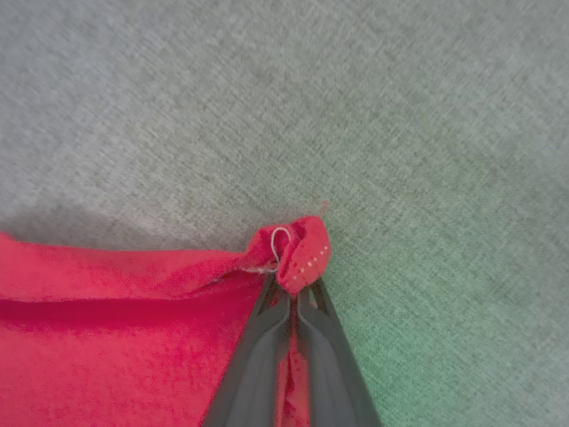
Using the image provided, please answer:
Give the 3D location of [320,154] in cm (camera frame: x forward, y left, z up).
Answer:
(9.0, -1.0, 1.7)

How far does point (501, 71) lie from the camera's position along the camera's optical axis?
0.090 metres

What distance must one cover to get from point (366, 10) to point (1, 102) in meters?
0.108

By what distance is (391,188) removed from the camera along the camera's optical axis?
0.091 meters

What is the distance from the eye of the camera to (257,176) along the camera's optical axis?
9.0cm

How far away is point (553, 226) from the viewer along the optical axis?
0.311 feet

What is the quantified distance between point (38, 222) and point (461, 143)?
12.9cm

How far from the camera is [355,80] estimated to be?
3.47 inches

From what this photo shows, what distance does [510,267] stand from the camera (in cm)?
9.5

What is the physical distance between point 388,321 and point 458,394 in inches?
1.46

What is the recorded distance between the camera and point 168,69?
8.7 centimetres

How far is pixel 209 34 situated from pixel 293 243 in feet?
0.206

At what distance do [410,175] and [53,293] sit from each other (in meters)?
0.106

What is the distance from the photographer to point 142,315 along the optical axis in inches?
3.54

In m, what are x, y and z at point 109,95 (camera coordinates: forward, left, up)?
(0.087, 0.050, 0.033)

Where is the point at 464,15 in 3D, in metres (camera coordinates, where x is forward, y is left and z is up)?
(0.088, -0.053, 0.058)

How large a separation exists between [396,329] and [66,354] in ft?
0.328

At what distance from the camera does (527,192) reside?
0.306ft
